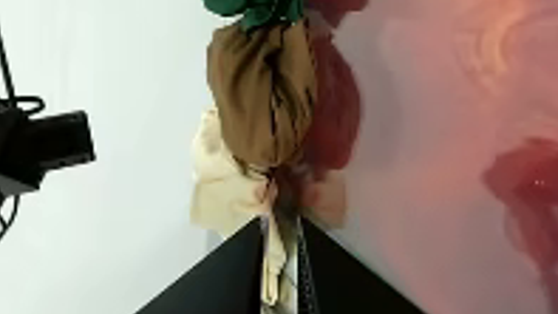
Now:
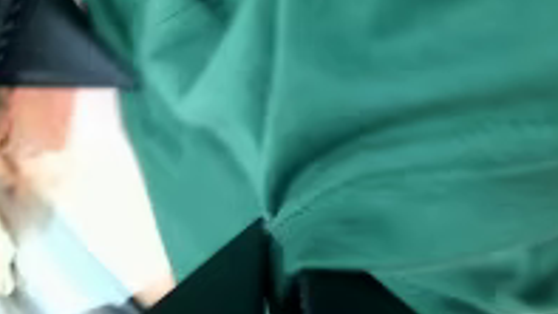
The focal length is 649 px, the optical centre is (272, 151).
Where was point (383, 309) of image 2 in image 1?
on the gripper
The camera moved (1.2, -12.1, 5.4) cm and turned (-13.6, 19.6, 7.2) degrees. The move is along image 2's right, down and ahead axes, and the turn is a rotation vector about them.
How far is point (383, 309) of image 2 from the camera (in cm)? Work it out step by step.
Same point in image 1: it moves with the camera, so can't triangulate
Depth by eye ~ 11.5 cm
